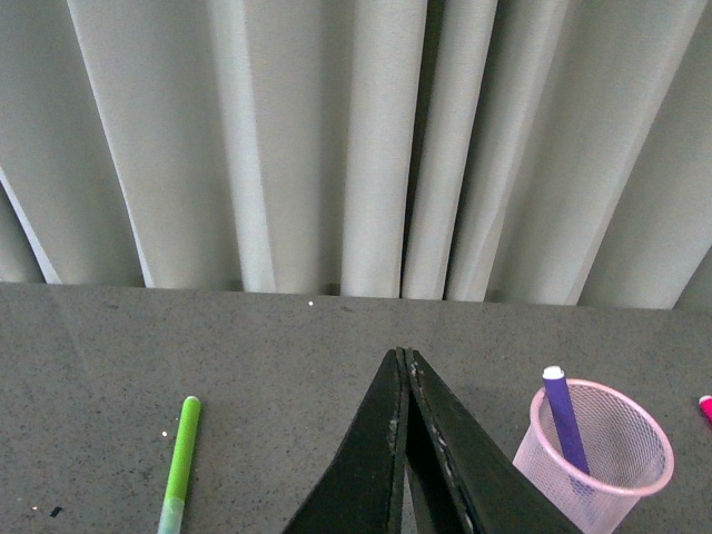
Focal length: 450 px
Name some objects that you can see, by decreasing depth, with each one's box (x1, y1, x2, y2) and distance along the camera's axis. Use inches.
pink marker: [699, 395, 712, 423]; 17.6 in
green marker: [158, 396, 200, 534]; 13.7 in
pink mesh cup: [513, 379, 674, 534]; 12.8 in
purple marker: [543, 366, 590, 475]; 12.3 in

